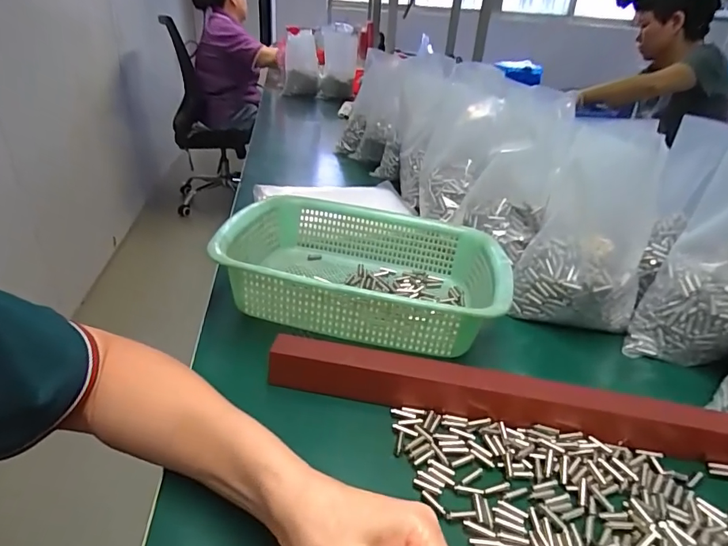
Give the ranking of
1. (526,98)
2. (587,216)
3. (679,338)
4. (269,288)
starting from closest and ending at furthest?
1. (269,288)
2. (679,338)
3. (587,216)
4. (526,98)

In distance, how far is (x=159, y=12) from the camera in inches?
78.34

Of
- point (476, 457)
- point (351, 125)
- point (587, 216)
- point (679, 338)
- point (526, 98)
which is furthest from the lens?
point (351, 125)

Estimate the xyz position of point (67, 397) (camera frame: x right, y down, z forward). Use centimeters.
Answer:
(-19.3, 8.1, 29.8)

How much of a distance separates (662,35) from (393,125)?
3.475 ft

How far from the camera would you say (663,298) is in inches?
19.24

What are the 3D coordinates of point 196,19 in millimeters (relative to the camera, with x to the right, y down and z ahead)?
(-770, -1164, 2099)

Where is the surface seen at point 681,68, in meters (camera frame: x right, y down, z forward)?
(0.866, -0.557, 1.244)

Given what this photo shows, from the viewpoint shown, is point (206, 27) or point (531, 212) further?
point (206, 27)

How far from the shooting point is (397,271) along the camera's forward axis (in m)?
0.595

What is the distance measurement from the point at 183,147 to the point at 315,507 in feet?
7.881

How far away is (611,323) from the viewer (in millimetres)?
519

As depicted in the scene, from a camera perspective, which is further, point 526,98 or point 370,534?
point 526,98

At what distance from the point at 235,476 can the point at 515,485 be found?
20.3cm

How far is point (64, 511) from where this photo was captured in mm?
471

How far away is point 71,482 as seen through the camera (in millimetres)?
488

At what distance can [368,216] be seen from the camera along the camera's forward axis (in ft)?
1.943

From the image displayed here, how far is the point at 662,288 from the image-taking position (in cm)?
49.8

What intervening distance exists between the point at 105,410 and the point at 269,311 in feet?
0.536

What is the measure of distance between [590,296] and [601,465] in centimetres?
18.8

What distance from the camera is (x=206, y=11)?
6.688 feet

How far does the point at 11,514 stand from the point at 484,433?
1.543 feet

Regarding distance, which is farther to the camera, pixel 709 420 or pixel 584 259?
pixel 584 259
